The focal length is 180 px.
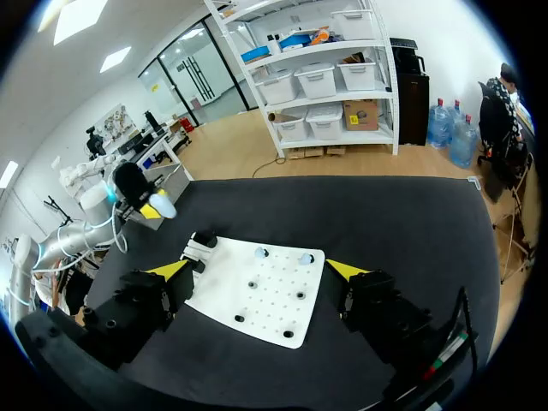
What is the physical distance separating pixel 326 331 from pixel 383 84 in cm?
175.1

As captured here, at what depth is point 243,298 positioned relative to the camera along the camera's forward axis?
0.854 feet

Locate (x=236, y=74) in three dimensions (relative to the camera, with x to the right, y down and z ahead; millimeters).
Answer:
(-526, -2493, 2934)

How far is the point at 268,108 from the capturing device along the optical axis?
1.43m

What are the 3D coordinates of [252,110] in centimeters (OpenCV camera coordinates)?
(-23.3, -187.2, 344.6)

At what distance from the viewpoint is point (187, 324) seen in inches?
10.19

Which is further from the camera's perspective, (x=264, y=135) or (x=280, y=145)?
(x=264, y=135)

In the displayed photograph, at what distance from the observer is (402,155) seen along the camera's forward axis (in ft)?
4.07

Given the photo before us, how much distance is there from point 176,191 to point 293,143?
4.473 feet

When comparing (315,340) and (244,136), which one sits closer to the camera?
(315,340)

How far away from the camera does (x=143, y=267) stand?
1.323ft

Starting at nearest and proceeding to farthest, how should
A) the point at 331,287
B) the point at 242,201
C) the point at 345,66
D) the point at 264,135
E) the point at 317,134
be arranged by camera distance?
the point at 331,287 → the point at 242,201 → the point at 345,66 → the point at 317,134 → the point at 264,135

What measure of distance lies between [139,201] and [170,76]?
15.083 ft

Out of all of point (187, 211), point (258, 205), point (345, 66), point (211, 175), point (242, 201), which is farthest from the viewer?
point (211, 175)

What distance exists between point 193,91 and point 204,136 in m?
1.31

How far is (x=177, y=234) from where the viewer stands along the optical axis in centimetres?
44.4

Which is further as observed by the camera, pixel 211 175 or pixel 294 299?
pixel 211 175

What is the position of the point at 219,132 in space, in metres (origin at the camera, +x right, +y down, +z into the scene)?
(-0.833, -1.290, 3.224)

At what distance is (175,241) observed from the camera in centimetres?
42.6

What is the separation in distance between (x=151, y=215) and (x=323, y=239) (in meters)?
0.31

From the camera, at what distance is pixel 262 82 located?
123.4 cm

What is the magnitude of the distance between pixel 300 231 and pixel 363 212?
0.12 metres

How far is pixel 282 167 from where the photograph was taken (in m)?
1.76
